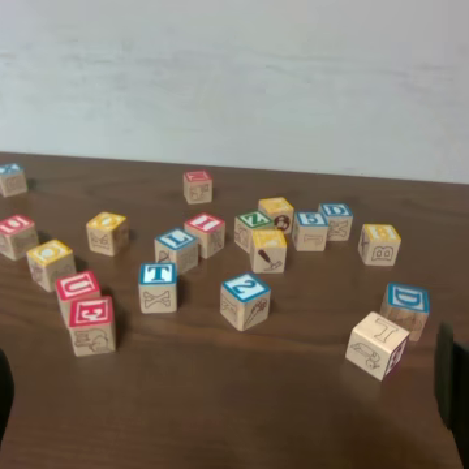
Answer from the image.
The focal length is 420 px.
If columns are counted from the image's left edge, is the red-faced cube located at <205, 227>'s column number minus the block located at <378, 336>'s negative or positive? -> negative
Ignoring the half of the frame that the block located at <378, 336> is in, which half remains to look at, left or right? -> left
